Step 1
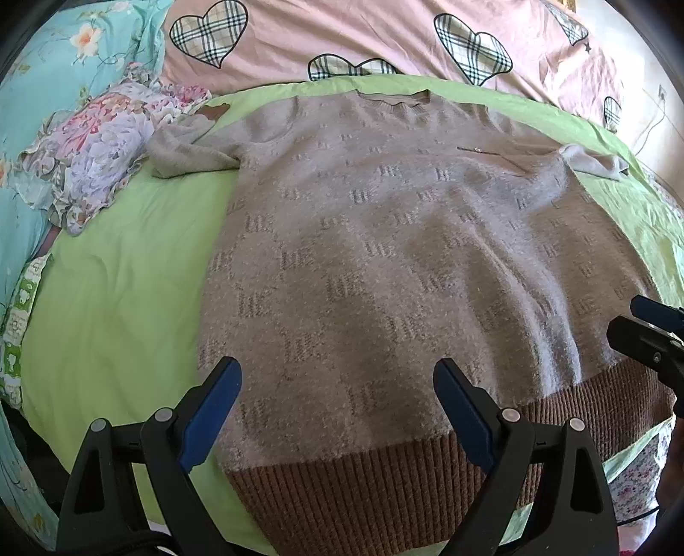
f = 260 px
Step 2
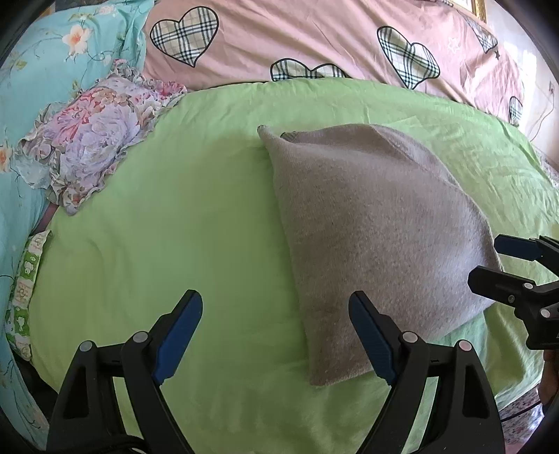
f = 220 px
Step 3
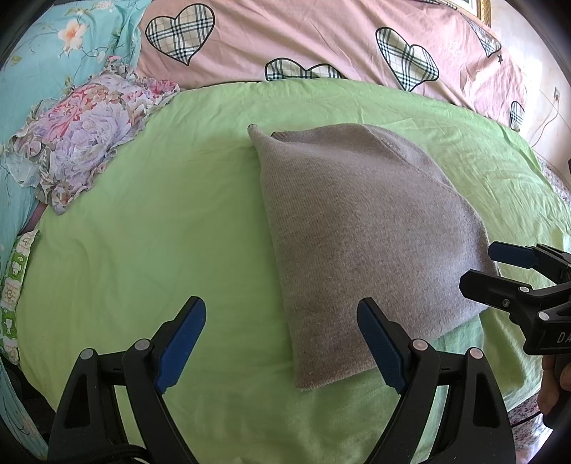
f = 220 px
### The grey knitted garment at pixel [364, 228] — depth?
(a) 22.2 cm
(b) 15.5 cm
(b)

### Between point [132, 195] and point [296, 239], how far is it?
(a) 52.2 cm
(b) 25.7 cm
(b)

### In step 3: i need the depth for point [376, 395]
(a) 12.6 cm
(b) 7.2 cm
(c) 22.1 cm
(a)

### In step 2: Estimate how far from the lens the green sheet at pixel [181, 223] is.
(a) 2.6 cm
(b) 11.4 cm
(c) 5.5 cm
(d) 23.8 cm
(d)

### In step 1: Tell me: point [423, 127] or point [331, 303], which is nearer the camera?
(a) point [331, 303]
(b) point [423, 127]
(a)

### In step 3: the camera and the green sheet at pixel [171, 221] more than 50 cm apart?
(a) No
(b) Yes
(a)

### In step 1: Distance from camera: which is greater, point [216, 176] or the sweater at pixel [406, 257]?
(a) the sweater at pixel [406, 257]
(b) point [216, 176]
(b)

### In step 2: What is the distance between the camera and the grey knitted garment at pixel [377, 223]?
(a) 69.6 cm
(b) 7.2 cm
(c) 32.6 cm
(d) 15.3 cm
(d)

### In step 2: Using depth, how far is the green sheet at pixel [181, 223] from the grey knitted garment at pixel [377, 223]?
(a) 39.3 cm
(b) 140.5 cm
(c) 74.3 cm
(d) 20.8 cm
(d)

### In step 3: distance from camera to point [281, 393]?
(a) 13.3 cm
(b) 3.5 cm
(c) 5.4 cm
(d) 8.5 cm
(a)

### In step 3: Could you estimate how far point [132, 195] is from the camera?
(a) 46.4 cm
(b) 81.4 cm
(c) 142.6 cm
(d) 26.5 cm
(d)

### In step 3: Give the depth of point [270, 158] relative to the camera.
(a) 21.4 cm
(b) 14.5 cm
(a)

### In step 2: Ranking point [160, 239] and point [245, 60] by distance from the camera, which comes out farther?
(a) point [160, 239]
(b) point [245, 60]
(b)

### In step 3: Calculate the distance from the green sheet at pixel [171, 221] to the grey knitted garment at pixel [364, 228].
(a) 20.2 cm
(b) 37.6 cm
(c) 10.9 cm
(a)

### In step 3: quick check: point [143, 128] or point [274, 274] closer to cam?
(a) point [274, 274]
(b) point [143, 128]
(a)

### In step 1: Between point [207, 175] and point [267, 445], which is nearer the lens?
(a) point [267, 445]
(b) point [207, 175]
(a)

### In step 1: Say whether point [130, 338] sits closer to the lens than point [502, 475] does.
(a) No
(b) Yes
(a)

